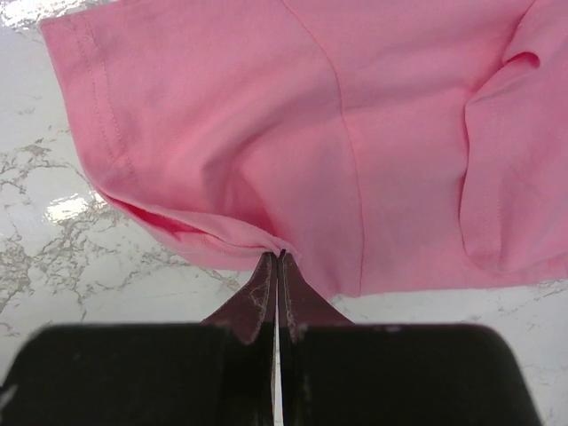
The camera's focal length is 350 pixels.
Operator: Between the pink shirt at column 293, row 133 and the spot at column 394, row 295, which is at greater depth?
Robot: spot at column 394, row 295
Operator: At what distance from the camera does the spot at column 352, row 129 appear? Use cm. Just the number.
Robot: 18.7
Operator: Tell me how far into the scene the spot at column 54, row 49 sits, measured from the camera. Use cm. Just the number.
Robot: 15.9
